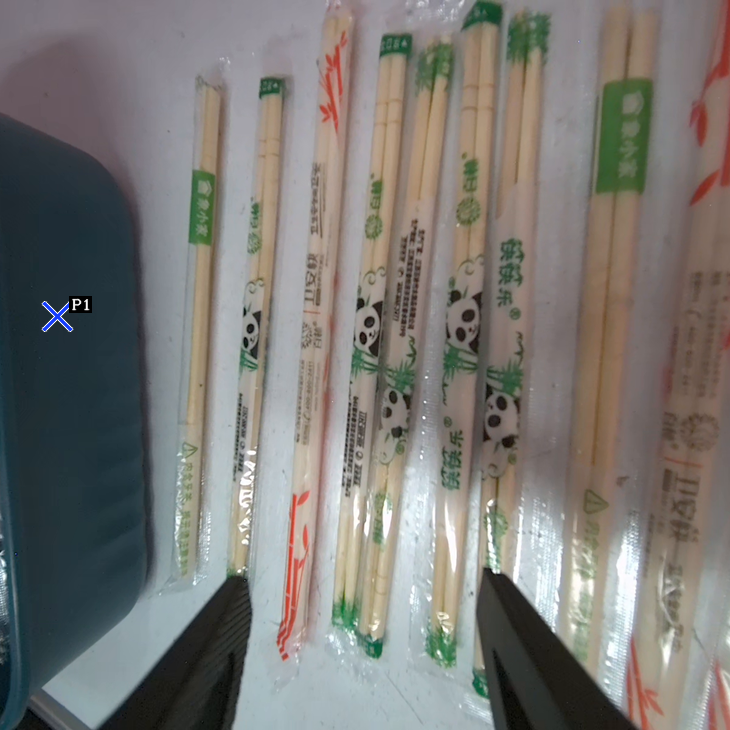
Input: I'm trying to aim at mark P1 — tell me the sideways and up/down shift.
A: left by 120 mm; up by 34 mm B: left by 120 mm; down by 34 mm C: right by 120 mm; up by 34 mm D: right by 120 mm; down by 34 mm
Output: A: left by 120 mm; up by 34 mm
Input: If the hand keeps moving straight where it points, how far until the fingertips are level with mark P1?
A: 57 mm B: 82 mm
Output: B: 82 mm
